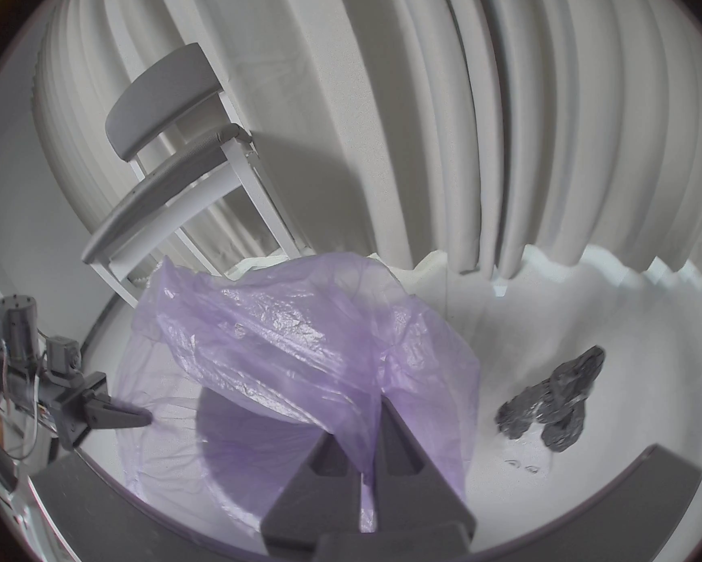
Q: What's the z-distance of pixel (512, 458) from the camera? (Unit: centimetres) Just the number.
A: 18.6
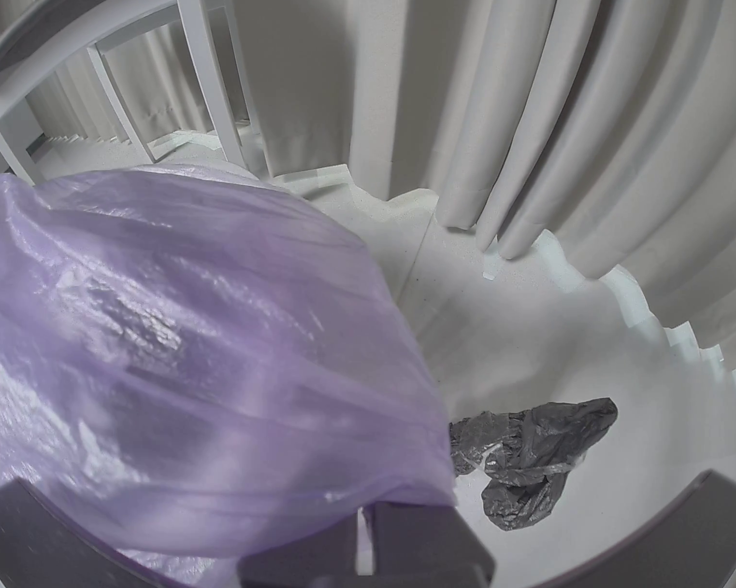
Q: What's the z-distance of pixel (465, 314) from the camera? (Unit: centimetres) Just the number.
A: 34.9
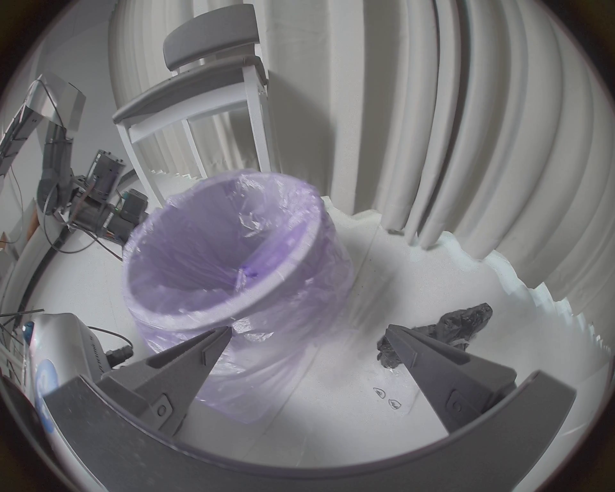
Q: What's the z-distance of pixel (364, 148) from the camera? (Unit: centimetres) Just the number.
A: 34.3
